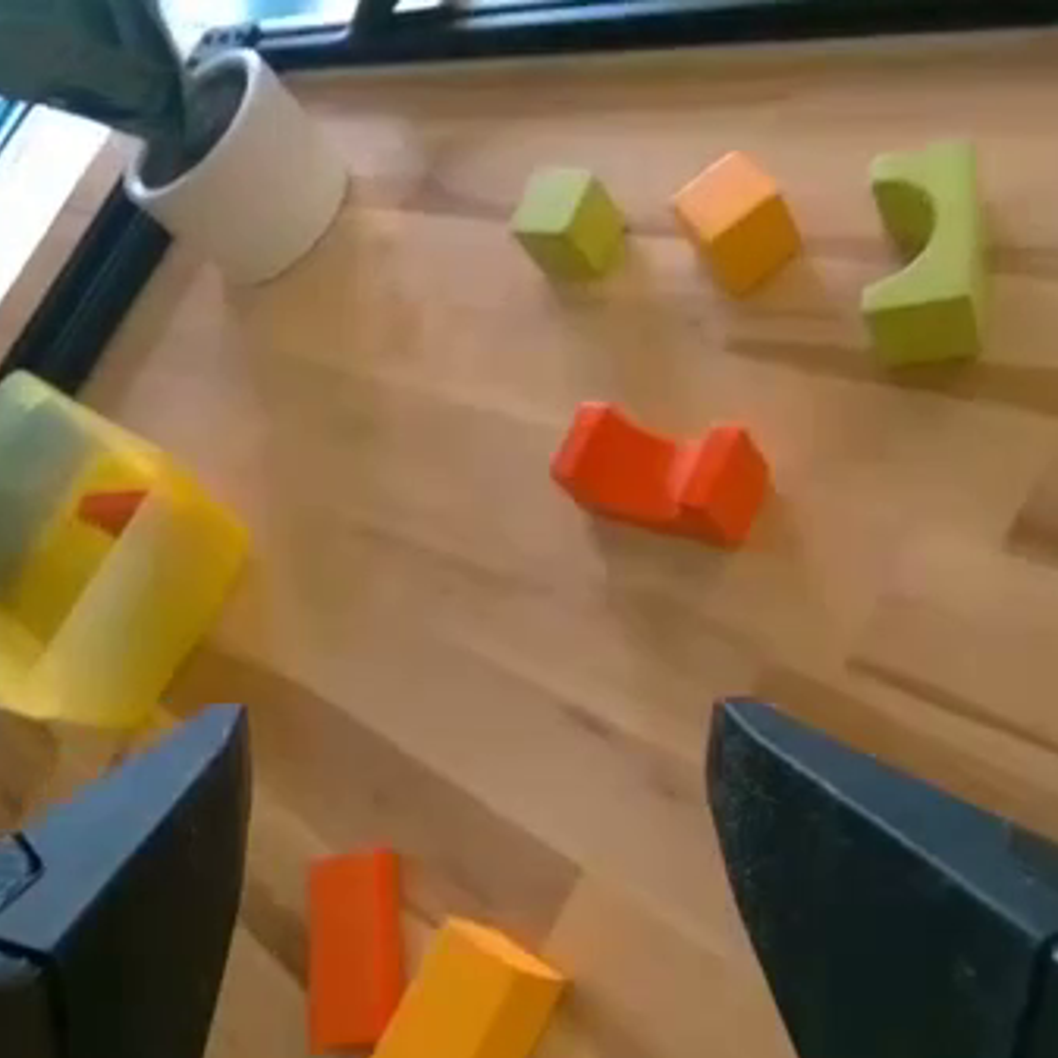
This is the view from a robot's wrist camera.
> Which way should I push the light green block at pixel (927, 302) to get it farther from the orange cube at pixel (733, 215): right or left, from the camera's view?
Right
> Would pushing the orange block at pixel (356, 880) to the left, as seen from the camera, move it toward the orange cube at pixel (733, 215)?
No
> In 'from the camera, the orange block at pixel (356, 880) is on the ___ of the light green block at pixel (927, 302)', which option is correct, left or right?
Left
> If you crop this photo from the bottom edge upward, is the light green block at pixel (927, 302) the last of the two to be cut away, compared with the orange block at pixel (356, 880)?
Yes
